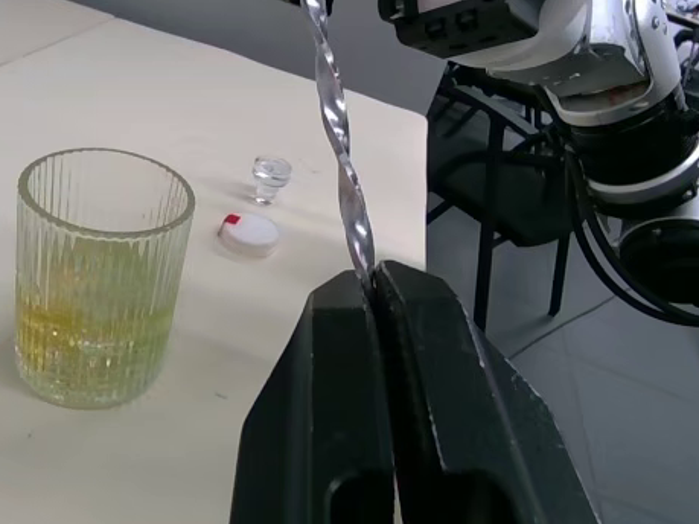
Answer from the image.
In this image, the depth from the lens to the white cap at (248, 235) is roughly 403 mm.
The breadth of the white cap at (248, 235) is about 40 mm.
